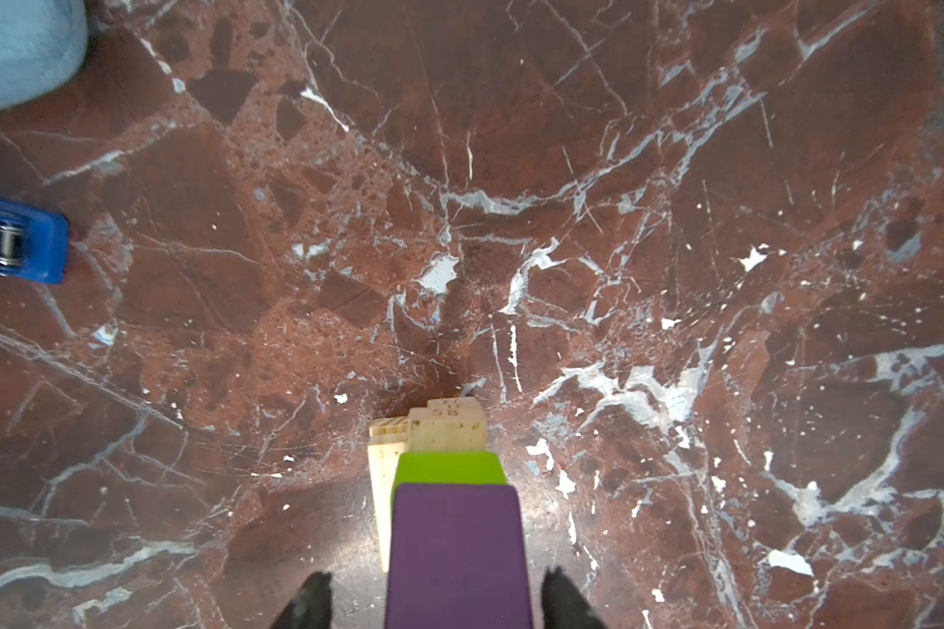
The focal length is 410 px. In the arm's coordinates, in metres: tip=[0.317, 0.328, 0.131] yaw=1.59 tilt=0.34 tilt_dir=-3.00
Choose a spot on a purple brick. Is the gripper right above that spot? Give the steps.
Purple brick: pixel (456, 609)
Going straight down, the gripper lands at: (426, 592)
Offset right in the image: about 0.007 m
Offset up in the image: about 0.006 m, after correcting for the viewing angle (in raw pixels, the point is below the landing spot)
Image right, in the arm's axes = (cos(yaw), sin(yaw)) = (cos(1.59), sin(1.59)) = (-0.019, 1.000)
Image up, in the arm's axes = (-sin(yaw), cos(yaw)) = (-1.000, -0.019)
Move = offset right * image right + offset up * image up = 0.007 * (-0.019, 1.000) + 0.006 * (-1.000, -0.019) = (-0.006, 0.007) m
Target = tip + move = (0.317, 0.328) + (-0.006, 0.007) = (0.311, 0.335) m
Length of the move = sqrt((-0.006)^2 + 0.007^2) = 0.009 m
Lined up (within 0.02 m)? 0.009 < 0.02, so yes
